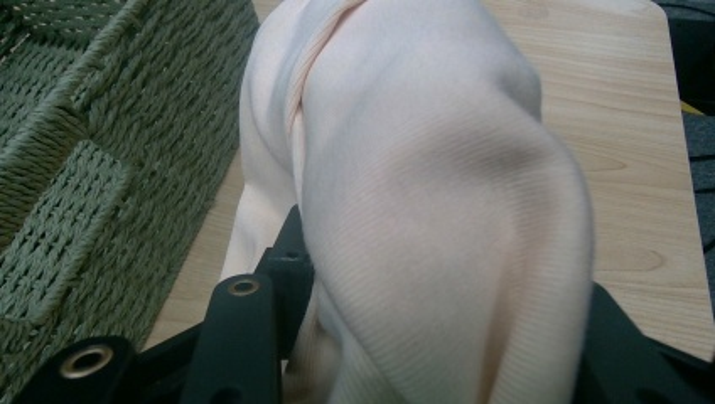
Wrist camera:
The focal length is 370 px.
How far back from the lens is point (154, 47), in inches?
Estimated at 7.2 in.
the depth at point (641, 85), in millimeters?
Close to 271 mm.
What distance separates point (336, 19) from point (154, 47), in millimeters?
Approximately 144 mm.
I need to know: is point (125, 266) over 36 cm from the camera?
no
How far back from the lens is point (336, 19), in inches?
Approximately 3.3 in.
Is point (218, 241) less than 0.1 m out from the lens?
no
